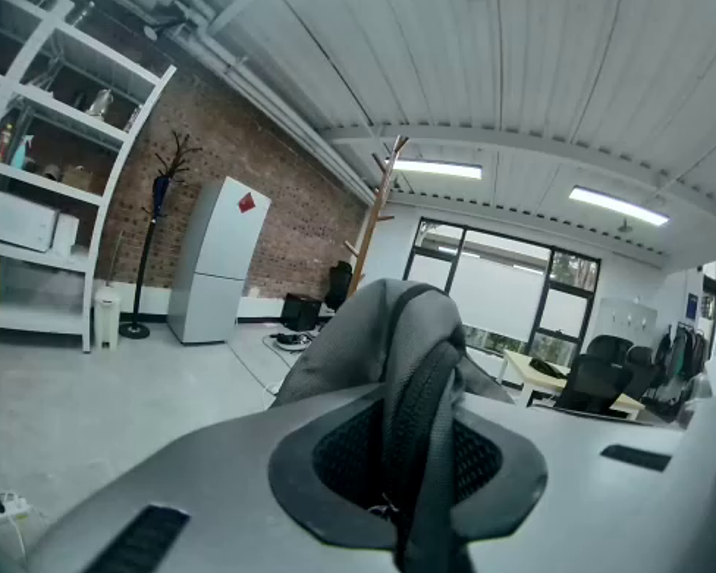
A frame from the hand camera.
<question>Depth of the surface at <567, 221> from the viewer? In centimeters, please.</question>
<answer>roughly 241.8 cm</answer>
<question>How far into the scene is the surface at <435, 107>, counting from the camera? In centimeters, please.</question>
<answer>roughly 168.7 cm</answer>
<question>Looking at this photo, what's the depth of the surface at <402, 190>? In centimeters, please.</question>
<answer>roughly 387.6 cm</answer>
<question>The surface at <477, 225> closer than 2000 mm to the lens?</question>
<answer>no</answer>
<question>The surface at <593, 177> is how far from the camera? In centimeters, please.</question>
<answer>roughly 140.0 cm</answer>
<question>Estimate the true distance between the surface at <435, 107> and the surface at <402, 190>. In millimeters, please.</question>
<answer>roughly 2194 mm</answer>
